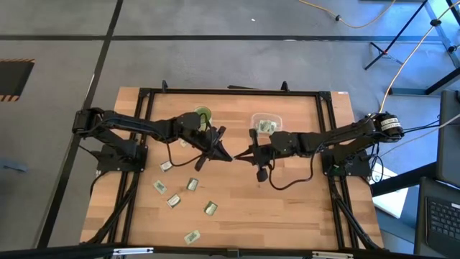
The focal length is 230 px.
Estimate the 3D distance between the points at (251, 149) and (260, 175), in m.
0.096
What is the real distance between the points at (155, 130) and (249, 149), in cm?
31.9
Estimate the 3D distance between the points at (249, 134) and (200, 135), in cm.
17.1
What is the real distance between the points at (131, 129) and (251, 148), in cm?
39.7
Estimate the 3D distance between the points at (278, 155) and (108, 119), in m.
0.545
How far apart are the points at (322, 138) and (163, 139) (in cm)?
51.8
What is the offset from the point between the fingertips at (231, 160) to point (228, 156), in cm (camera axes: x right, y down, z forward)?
-0.8, -1.3, -0.4
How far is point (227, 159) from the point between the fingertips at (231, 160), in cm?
1.6
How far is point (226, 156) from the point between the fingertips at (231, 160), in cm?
2.4
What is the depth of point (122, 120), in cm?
70.0
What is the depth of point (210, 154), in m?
0.773
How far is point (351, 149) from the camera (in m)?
0.851
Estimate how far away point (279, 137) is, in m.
0.700
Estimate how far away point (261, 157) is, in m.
0.723
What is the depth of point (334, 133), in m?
0.712
